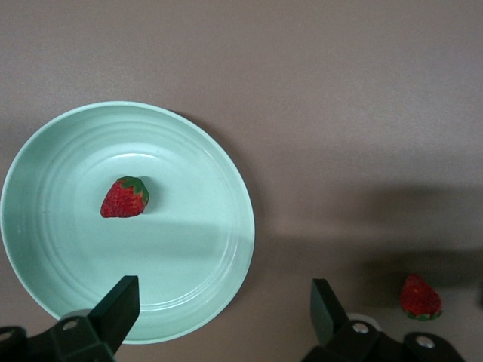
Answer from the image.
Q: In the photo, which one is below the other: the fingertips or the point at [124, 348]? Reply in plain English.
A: In the photo, the point at [124, 348] is below the fingertips.
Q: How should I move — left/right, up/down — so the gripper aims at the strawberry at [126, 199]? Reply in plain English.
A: Move the gripper 7.7 centimeters left and 4.6 centimeters up.
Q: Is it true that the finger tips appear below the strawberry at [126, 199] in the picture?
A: Yep.
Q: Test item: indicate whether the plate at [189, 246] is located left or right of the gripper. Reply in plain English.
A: Looks like left.
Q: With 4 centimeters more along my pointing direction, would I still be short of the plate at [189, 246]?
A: Yep
